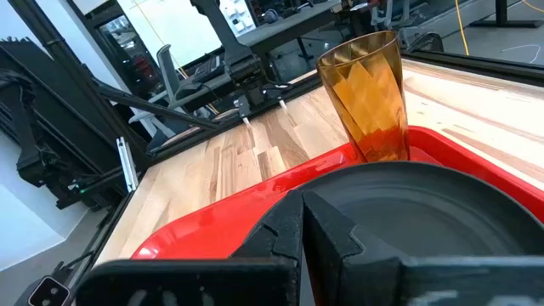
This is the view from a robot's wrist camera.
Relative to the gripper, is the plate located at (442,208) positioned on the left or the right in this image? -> Right
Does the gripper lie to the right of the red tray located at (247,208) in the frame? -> Yes
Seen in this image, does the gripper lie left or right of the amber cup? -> Left
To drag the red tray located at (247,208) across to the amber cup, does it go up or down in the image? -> Up
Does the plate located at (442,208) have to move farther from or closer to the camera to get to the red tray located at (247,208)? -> Farther
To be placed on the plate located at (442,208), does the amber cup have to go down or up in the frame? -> Down
